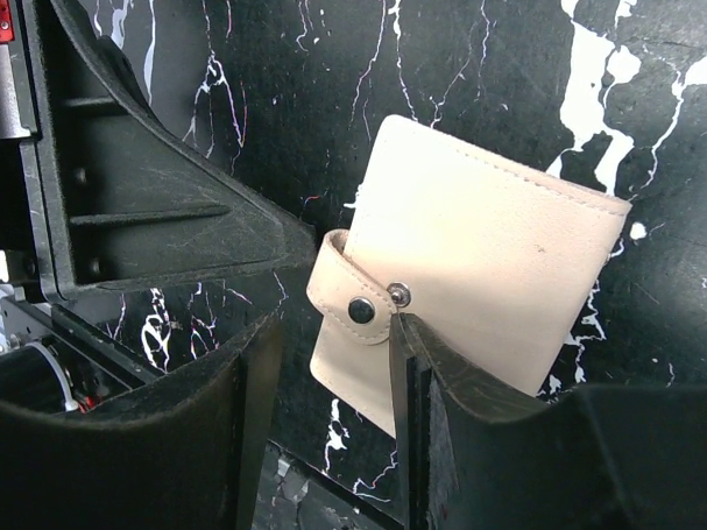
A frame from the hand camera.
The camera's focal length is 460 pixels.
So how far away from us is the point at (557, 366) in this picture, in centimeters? 14.3
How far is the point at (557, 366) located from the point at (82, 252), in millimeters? 153
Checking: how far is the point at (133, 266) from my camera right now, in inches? 6.1
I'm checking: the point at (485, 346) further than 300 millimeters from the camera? No
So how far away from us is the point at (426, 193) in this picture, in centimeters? 13.5
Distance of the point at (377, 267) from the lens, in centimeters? 14.9
